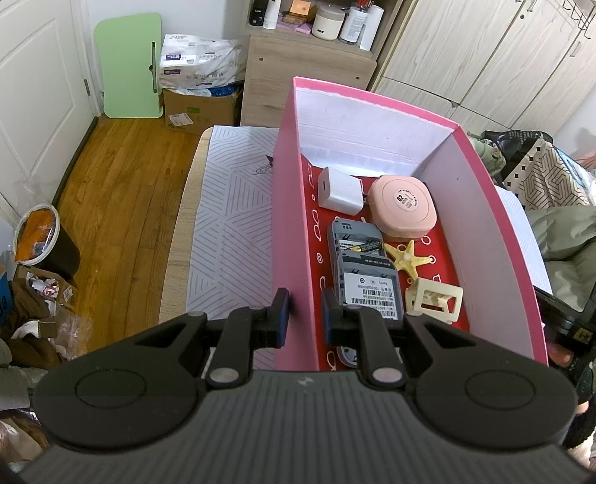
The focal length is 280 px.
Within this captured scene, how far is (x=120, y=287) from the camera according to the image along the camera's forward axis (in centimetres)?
84.0

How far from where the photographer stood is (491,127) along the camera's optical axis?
1034 millimetres

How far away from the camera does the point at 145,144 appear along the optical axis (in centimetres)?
117.4

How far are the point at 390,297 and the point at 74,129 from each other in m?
1.540

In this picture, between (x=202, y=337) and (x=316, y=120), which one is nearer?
(x=202, y=337)

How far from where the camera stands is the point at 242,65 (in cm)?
98.8

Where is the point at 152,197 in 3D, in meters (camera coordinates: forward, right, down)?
(1.048, -0.636, -0.131)

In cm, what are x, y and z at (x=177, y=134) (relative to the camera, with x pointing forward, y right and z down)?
(123.9, -63.1, -46.7)

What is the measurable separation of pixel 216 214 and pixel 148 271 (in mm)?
808

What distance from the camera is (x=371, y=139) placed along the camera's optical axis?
0.303 m

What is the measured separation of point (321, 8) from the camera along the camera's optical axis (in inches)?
29.09

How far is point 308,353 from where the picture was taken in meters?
0.120

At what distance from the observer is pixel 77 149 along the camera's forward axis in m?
1.039

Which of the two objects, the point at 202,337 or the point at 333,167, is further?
the point at 333,167

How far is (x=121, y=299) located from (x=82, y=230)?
0.375 metres

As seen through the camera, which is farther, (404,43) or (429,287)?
(404,43)

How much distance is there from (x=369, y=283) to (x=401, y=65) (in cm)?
90.7

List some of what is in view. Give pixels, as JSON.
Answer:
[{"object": "pink box", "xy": [294, 223]}]
